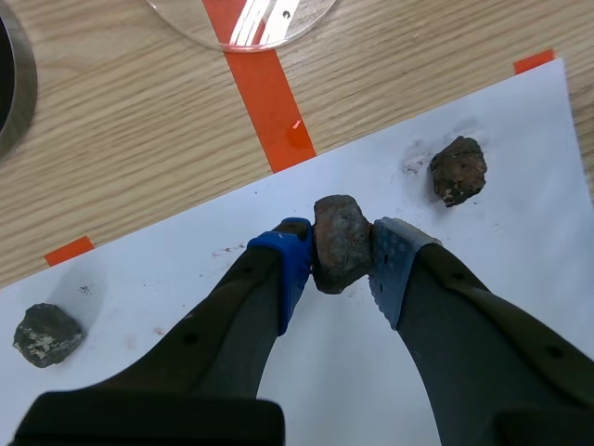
Query: how far between the spot at [107, 204] and the spot at [161, 157]
Measure in millimetres. Return JSON.
Result: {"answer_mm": 30}
Query: Camera-to-spot at [153, 158] range in millimetres? Return JSON.
Result: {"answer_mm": 149}
Query: Give me the depth of the white sheet located at [520, 233]. Measure in millimetres. Return JSON.
Result: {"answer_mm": 171}
